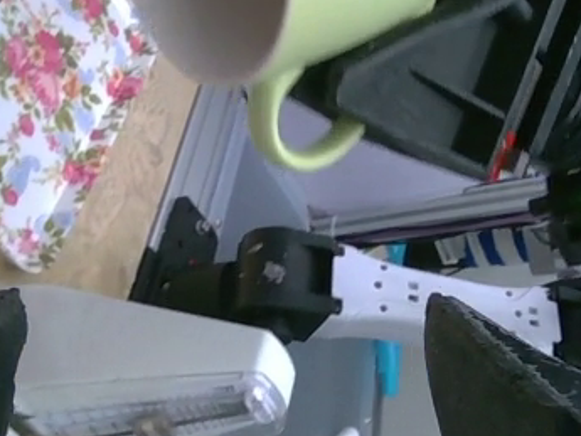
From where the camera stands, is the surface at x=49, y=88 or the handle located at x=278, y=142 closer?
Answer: the handle located at x=278, y=142
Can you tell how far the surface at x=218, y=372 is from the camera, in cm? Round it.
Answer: about 34 centimetres
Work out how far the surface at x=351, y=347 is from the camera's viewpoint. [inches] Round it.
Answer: about 40 inches
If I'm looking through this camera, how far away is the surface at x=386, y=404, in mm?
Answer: about 1128 millimetres
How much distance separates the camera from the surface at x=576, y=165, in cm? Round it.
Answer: about 36 centimetres
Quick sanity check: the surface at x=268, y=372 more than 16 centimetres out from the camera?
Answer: yes
